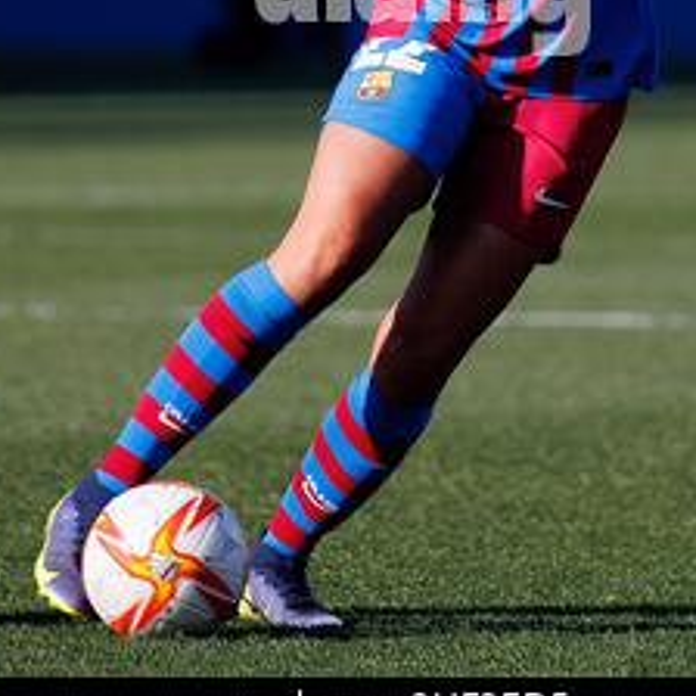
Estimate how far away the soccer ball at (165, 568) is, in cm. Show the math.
Edge pixels: (81, 558), (248, 558)
True size ~ 29.3 cm
Size in the image = 248 - 81 = 167 px
Focal length ~ 6620 px
Depth = focal length * true size / size in the image = 6620 * 29.3 / 167 = 1161.5 cm
